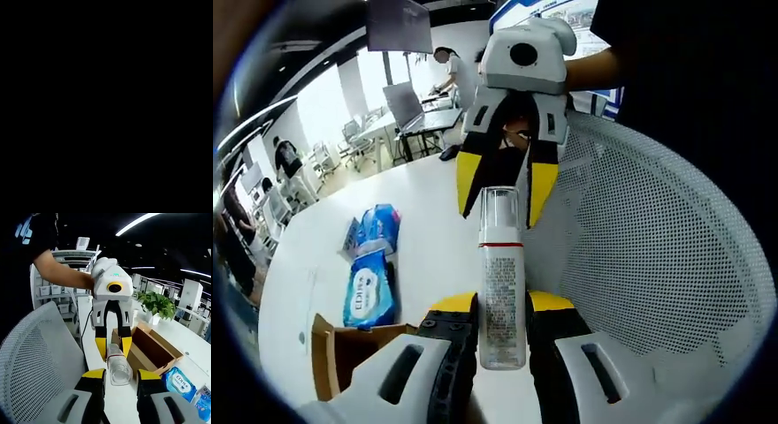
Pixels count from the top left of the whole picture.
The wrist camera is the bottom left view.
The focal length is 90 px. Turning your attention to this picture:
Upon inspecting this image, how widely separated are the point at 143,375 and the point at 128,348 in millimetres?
89

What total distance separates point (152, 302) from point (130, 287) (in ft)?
2.15

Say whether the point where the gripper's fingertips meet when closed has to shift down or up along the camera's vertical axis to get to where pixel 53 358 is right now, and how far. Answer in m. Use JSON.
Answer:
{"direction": "down", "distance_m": 0.023}

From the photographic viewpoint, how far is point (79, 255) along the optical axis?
2048mm

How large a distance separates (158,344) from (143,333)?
11.0cm

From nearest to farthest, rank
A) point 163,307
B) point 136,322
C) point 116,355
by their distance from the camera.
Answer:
1. point 116,355
2. point 163,307
3. point 136,322

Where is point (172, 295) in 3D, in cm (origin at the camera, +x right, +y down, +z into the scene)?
(421.6, -160.5, 466.9)

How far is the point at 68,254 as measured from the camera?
6.538 ft

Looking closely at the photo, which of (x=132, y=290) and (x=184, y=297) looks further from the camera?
(x=184, y=297)

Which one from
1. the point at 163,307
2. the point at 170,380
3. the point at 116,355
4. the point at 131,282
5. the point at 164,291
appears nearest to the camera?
the point at 116,355

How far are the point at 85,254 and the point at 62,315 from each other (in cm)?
171.3

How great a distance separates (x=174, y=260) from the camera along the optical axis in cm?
251.1

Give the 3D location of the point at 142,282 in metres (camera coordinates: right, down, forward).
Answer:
(2.492, -2.566, 5.869)

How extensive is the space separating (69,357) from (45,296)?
6.942 feet

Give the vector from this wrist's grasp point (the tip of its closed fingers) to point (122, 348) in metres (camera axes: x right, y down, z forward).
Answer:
(-0.001, -0.009, 0.047)

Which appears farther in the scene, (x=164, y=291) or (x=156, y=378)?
(x=164, y=291)

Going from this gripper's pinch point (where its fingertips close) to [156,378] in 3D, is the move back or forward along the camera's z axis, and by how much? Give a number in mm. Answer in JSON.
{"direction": "back", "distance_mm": 54}

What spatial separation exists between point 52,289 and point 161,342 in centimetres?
229.5

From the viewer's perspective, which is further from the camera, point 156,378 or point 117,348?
point 117,348

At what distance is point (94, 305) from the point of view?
192mm

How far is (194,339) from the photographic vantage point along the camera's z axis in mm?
582

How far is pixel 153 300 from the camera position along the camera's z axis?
2.108 ft

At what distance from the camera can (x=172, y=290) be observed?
462.4 centimetres

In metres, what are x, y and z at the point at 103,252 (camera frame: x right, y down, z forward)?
(-0.263, -3.451, 3.917)

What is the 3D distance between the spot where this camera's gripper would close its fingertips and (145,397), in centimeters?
7.4

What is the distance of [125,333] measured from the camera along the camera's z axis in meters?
0.17

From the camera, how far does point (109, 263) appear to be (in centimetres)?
15.7
